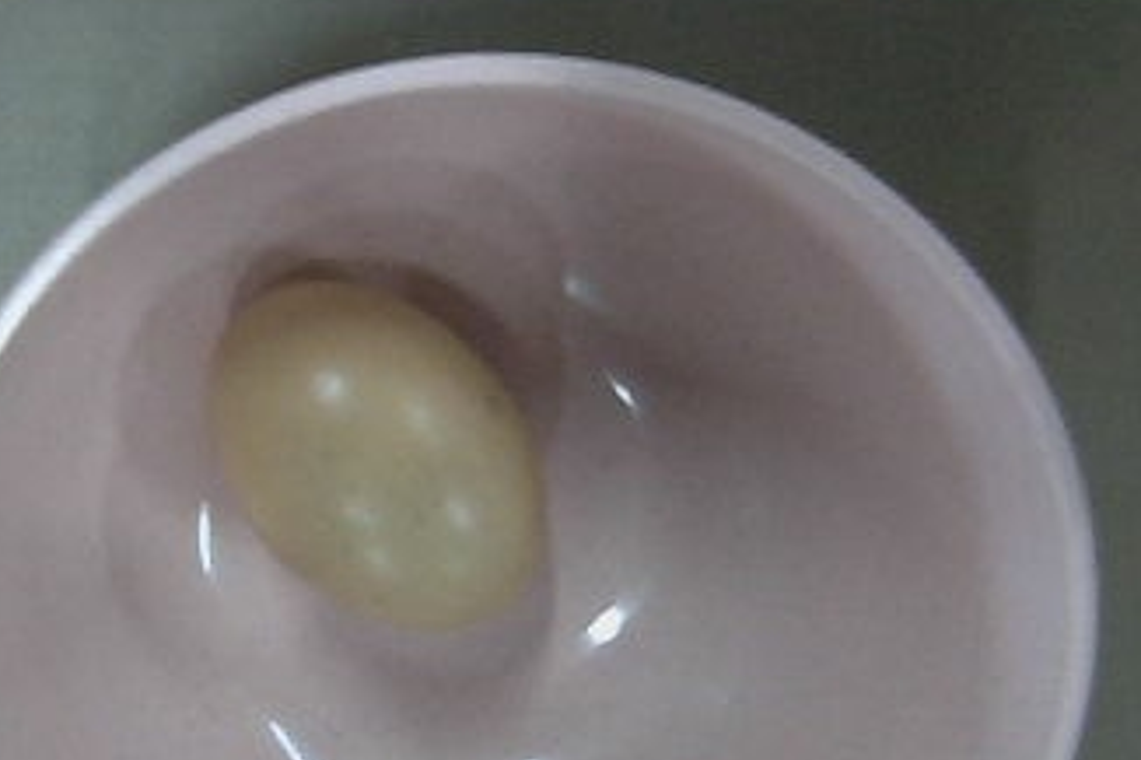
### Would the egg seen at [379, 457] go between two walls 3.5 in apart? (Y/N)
Y.

